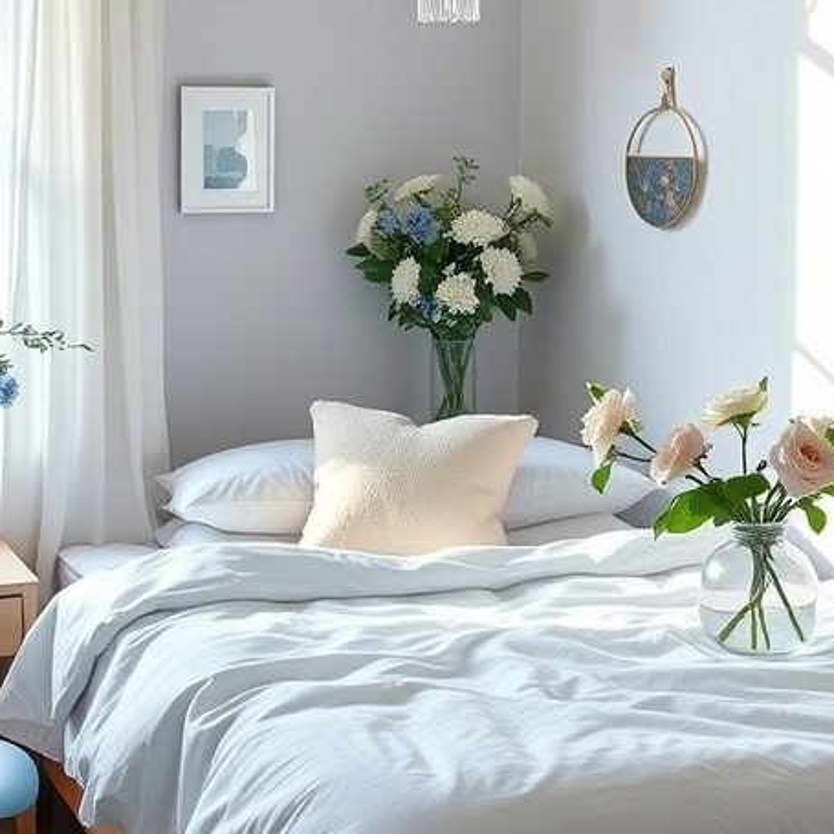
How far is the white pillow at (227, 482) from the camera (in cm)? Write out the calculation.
Opposite edges: (159, 485), (313, 471)
Real size ≈ 32.6 cm
Size in the image = √((313 − 159)² + (485 − 471)²) = 155 px
Focal length ≈ 1720 px
Distance = focal length × real size ÷ size in the image = 1720 × 32.6 ÷ 155 = 361.8 cm
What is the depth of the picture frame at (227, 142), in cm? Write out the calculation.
Opposite edges: (227, 85), (227, 214)
Real size ≈ 30.1 cm
Size in the image = 214 − 85 = 129 px
Distance = focal length × real size ÷ size in the image = 1720 × 30.1 ÷ 129 = 401.3 cm
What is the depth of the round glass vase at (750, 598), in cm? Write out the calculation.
Opposite edges: (758, 524), (758, 656)
Real size ≈ 19.3 cm
Size in the image = 656 − 524 = 132 px
Distance = focal length × real size ÷ size in the image = 1720 × 19.3 ÷ 132 = 251.5 cm
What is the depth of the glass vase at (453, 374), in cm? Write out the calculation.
Opposite edges: (448, 337), (448, 419)
Real size ≈ 19.3 cm
Size in the image = 419 − 337 = 82 px
Distance = focal length × real size ÷ size in the image = 1720 × 19.3 ÷ 82 = 404.8 cm
